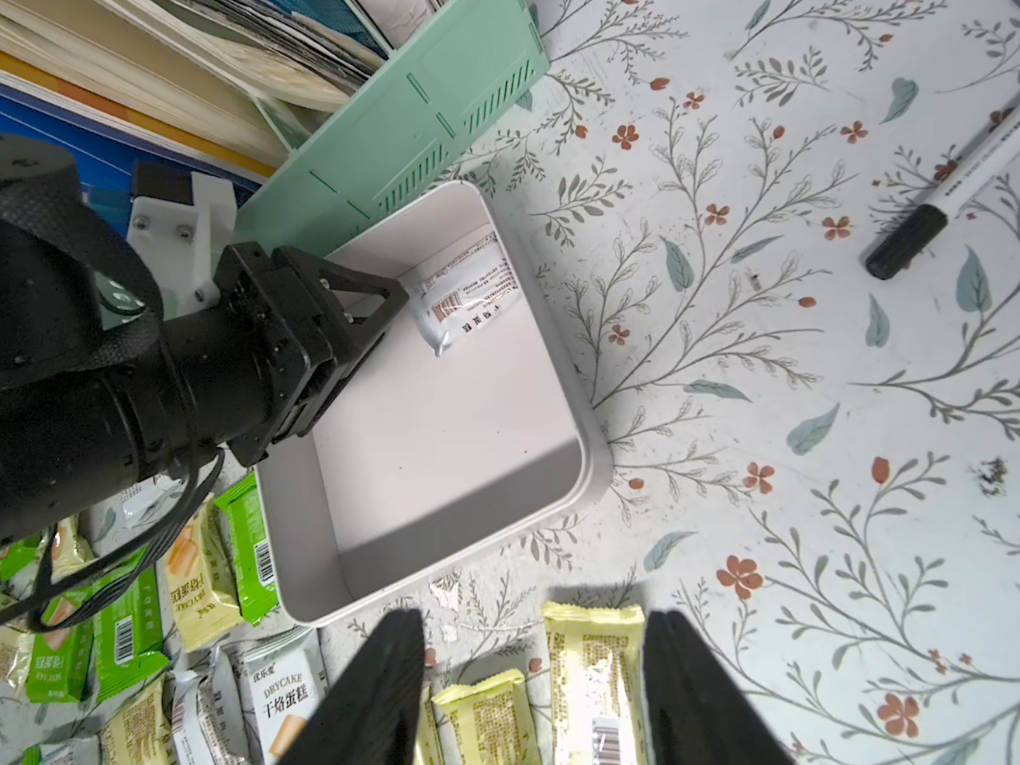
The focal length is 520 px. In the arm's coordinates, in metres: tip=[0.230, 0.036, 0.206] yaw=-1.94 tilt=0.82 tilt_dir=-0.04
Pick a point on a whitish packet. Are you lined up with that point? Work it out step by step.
Whitish packet: pixel (469, 292)
Where the gripper would land if it went straight down: (666, 557)
Error right in the image: about -0.111 m
Error up in the image: about 0.146 m
Image right, in the arm's axes = (cos(yaw), sin(yaw)) = (cos(-1.94), sin(-1.94)) = (-0.361, -0.933)
Image up, in the arm's axes = (-sin(yaw), cos(yaw)) = (0.933, -0.361)
Move = error right * image right + error up * image up = -0.111 * (-0.361, -0.933) + 0.146 * (0.933, -0.361) = (0.176, 0.051) m
Target = tip + move = (0.230, 0.036) + (0.176, 0.051) = (0.406, 0.087) m
Length of the move = sqrt(0.176^2 + 0.051^2) = 0.183 m
Lined up (within 0.02 m)? 0.183 >= 0.02, so no
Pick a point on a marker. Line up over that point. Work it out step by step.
Marker: pixel (993, 157)
Where the gripper would land if it went straight down: (666, 557)
Error right in the image: about 0.172 m
Error up in the image: about 0.178 m
Image right, in the arm's axes = (cos(yaw), sin(yaw)) = (cos(-1.94), sin(-1.94)) = (-0.361, -0.933)
Image up, in the arm's axes = (-sin(yaw), cos(yaw)) = (0.933, -0.361)
Move = error right * image right + error up * image up = 0.172 * (-0.361, -0.933) + 0.178 * (0.933, -0.361) = (0.104, -0.225) m
Target = tip + move = (0.230, 0.036) + (0.104, -0.225) = (0.334, -0.189) m
Length of the move = sqrt(0.104^2 + (-0.225)^2) = 0.248 m
Lined up already (within 0.02 m)? 0.248 >= 0.02, so no
